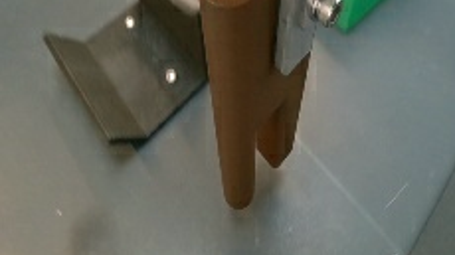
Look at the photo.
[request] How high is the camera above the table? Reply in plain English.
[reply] The camera is at 0.254 m.
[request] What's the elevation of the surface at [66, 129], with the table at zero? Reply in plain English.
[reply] It's 0.000 m up.
